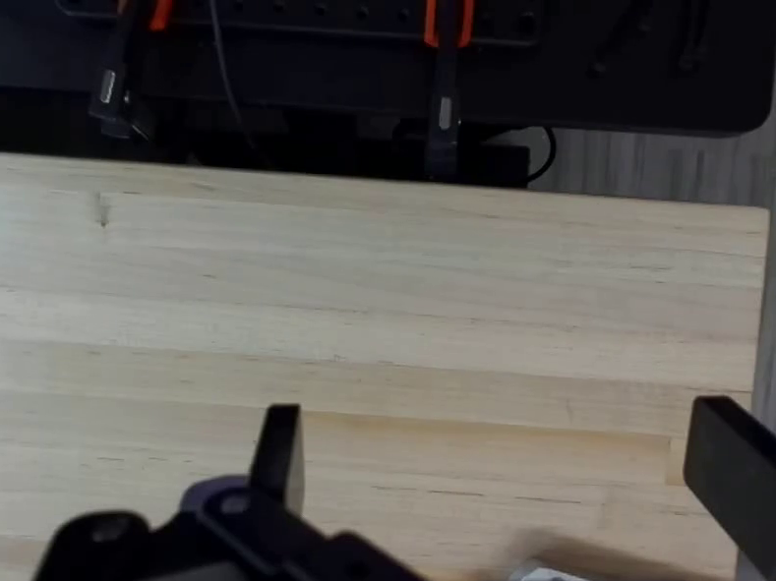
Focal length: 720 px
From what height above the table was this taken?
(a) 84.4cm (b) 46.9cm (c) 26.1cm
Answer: (b) 46.9cm
